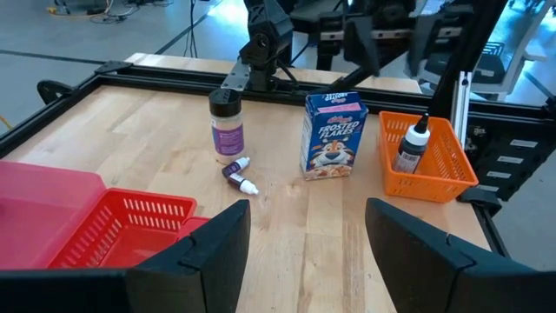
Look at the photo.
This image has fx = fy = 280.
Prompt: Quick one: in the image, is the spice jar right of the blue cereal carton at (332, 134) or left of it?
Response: Left.

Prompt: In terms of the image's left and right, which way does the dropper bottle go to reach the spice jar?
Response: Left.

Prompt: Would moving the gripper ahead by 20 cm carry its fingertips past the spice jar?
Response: No.

